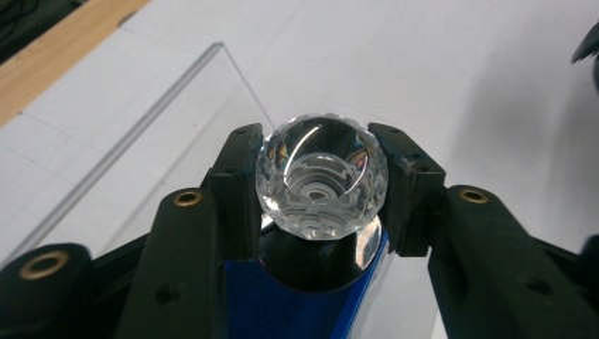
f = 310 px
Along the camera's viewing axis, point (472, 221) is 7 cm out.
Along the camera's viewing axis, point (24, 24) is 137 cm out.
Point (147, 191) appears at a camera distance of 22 cm.
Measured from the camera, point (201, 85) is 26 cm away.
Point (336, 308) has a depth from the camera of 16 cm.
